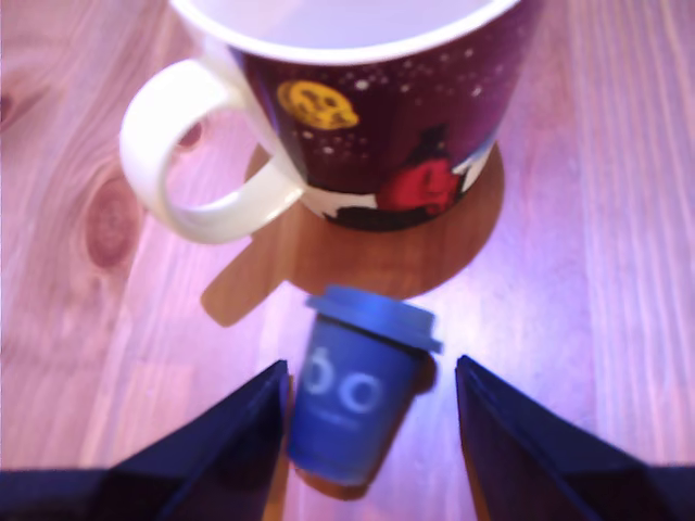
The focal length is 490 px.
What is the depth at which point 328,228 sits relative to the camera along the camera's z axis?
0.16 meters

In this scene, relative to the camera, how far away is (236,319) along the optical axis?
5.93 inches

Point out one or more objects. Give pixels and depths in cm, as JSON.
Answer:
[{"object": "capsule", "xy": [354, 407], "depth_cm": 11.3}, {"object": "table", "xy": [608, 216], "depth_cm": 14.8}, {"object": "cup", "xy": [358, 121], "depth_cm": 9.6}]

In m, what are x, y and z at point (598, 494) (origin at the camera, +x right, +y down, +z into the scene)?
(0.033, 0.031, 0.066)

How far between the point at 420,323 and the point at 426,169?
0.04m

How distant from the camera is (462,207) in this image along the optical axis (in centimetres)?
15.5

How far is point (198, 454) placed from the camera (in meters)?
0.09

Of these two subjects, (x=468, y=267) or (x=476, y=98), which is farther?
(x=468, y=267)

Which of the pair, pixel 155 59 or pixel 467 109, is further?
pixel 155 59

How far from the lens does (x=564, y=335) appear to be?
0.450ft

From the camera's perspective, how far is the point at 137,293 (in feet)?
0.52

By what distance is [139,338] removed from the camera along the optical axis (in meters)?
0.15

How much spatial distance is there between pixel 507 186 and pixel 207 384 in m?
0.11

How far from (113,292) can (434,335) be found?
10.2 cm

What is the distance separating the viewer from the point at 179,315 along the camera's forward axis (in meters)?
0.15

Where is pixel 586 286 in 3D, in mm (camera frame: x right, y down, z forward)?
(69, 7, 141)

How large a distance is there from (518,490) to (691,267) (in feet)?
0.30

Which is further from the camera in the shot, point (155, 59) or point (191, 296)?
point (155, 59)
